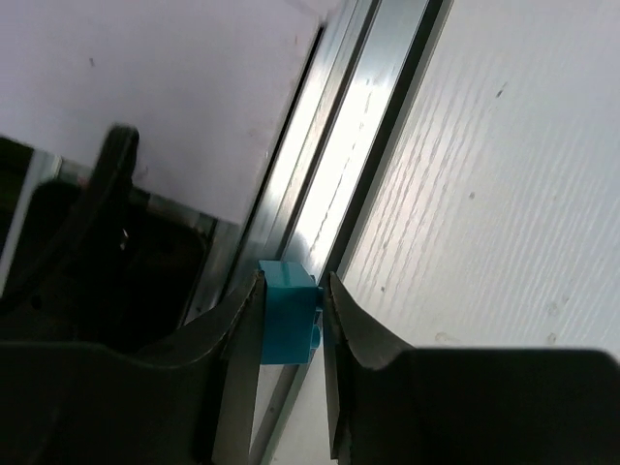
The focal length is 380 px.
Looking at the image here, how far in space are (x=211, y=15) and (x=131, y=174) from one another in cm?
6.9

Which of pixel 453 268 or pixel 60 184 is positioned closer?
pixel 60 184

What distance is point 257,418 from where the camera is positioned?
0.174m

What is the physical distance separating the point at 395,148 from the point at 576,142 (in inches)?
3.19

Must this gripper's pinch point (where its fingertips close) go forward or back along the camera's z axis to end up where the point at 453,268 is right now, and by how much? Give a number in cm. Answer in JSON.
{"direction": "forward", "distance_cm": 2.0}

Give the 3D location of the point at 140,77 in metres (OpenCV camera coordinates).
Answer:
(-0.065, -0.062, 0.145)

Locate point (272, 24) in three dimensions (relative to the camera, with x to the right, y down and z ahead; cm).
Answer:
(-1.5, -8.3, 14.6)

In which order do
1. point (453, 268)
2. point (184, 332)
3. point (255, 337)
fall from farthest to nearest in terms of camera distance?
point (453, 268) > point (255, 337) > point (184, 332)

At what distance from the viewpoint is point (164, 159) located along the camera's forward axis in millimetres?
150

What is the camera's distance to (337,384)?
2.91 inches

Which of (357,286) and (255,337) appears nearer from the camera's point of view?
(255,337)

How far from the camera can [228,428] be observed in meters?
0.080

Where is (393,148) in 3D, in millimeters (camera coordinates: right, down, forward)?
(36, -38, 162)

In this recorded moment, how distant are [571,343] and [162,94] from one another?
0.212 m

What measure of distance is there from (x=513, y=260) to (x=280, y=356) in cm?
11.3

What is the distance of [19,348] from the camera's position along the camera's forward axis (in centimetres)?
3.4

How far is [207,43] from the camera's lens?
0.477 feet

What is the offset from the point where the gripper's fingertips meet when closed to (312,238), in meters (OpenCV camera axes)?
(0.007, -0.016, 0.016)

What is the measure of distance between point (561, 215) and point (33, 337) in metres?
0.234

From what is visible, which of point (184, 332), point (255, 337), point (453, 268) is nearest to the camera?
point (184, 332)

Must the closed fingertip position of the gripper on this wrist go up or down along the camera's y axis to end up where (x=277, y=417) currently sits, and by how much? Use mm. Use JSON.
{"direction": "down", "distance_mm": 67}

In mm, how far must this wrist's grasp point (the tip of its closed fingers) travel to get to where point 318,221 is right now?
30

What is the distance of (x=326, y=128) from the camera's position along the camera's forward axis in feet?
0.522

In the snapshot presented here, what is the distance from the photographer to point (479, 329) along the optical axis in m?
0.174

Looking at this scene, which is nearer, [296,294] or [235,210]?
[296,294]

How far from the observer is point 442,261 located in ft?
0.554

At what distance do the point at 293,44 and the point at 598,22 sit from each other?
130 millimetres
